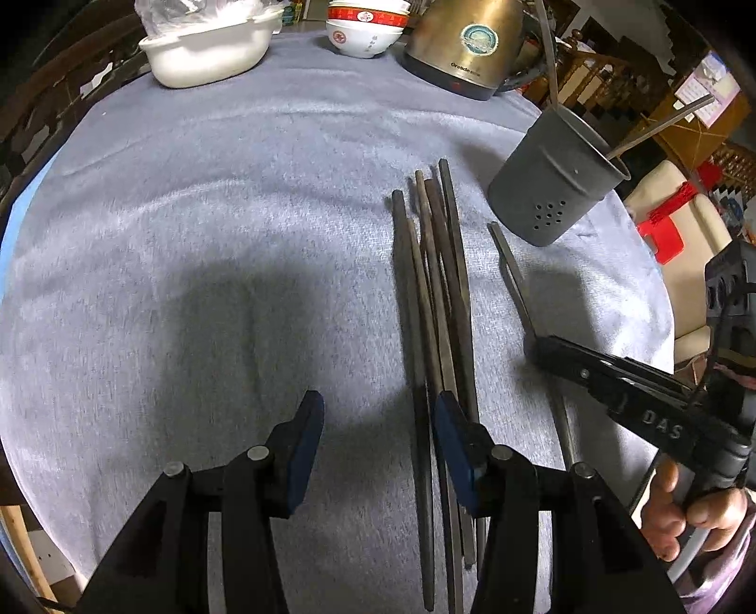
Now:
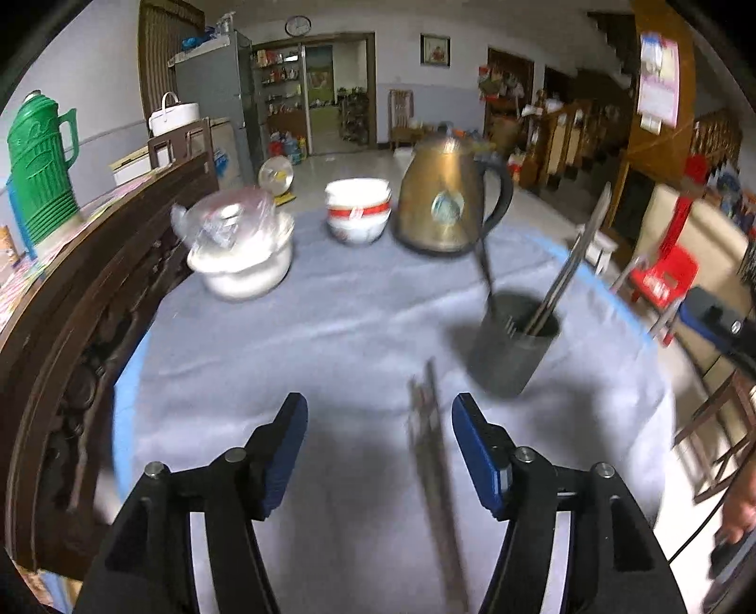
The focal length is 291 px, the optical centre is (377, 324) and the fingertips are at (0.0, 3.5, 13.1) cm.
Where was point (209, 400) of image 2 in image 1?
[108, 188]
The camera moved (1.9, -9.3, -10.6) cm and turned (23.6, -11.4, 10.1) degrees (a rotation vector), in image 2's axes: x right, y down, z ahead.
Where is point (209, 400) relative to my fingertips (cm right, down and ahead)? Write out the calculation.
Same point in image 1: (108, 188)
Lens distortion: too large to triangulate
Estimated depth ≈ 29.8 cm
Right of the camera ≈ -20.1 cm
Down from the camera ≈ 9.1 cm
From the fingertips = (right, down, depth) - fingertips = (-20.1, 9.1, 29.8) - (0.0, 3.5, 13.1) = (-20.1, 5.6, 16.7) cm
Between the fingers? no
